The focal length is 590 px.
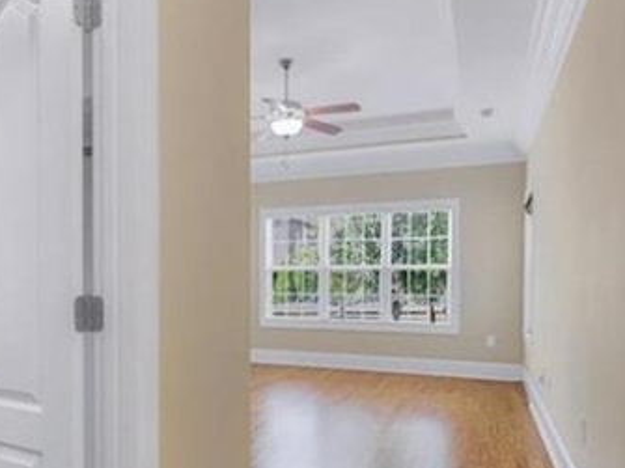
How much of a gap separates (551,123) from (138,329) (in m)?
3.97

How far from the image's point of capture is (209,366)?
175cm

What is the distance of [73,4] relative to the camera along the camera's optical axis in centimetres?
140

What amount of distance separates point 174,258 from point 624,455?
1743 mm

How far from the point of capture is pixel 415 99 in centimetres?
575

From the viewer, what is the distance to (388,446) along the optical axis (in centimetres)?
411

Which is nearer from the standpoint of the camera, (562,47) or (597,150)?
(597,150)

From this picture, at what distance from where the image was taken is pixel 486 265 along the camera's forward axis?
717 centimetres

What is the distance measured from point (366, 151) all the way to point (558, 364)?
12.2 feet

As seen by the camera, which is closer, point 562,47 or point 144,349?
point 144,349

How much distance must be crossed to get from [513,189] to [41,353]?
6497 millimetres

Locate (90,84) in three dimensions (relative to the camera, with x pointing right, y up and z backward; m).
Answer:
(-0.56, 0.38, -1.46)

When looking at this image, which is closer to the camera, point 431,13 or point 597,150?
point 597,150

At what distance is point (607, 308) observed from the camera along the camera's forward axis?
2511mm

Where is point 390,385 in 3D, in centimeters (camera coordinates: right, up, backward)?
(81, -163, -644)

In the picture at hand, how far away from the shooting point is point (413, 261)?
750 cm

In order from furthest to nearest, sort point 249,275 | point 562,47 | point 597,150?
point 562,47, point 597,150, point 249,275

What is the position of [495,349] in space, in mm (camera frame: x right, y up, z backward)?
(2011, -1328, -7010)

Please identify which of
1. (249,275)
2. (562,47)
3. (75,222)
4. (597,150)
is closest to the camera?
(75,222)

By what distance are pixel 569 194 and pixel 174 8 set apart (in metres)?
2.70

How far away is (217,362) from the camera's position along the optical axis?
1802 millimetres

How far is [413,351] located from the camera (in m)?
7.31

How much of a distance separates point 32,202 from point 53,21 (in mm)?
448
